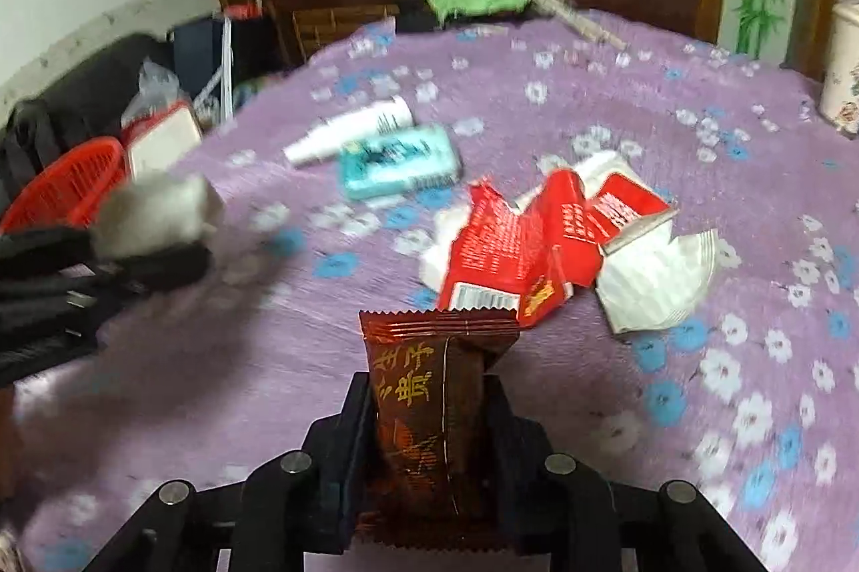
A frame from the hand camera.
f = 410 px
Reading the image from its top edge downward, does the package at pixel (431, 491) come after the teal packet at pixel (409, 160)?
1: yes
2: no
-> 1
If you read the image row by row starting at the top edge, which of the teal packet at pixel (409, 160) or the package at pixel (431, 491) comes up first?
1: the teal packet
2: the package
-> 1
